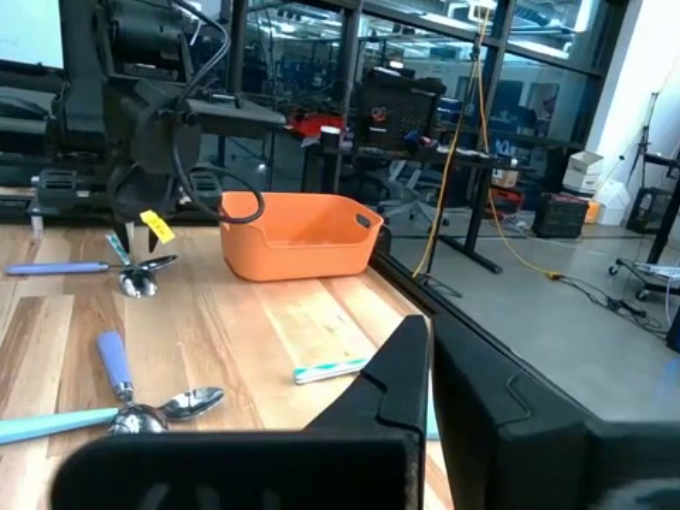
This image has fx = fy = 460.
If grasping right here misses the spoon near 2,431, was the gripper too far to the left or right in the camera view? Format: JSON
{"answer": "right"}
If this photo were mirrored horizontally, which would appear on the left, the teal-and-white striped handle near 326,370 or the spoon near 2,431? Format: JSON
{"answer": "the teal-and-white striped handle"}
